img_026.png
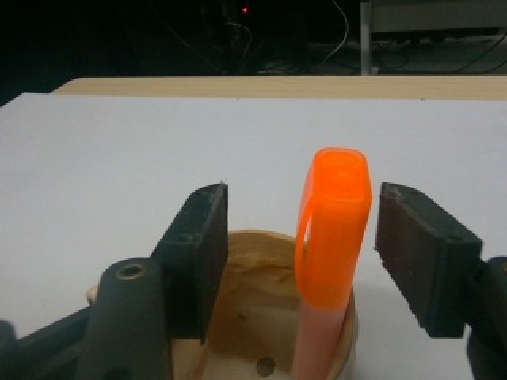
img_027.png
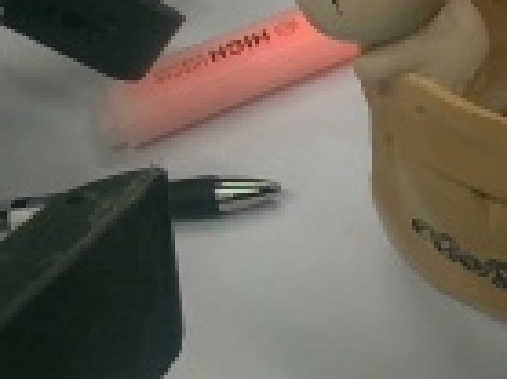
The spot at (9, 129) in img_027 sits 28.0 cm from the camera.
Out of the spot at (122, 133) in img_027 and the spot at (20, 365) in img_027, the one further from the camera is the spot at (122, 133) in img_027.
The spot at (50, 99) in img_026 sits 52.7 cm from the camera.
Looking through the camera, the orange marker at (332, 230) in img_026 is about 6.7 cm away.
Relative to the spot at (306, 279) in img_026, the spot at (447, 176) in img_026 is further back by 16.2 cm.
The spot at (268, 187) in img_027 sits 22.0 cm from the camera.
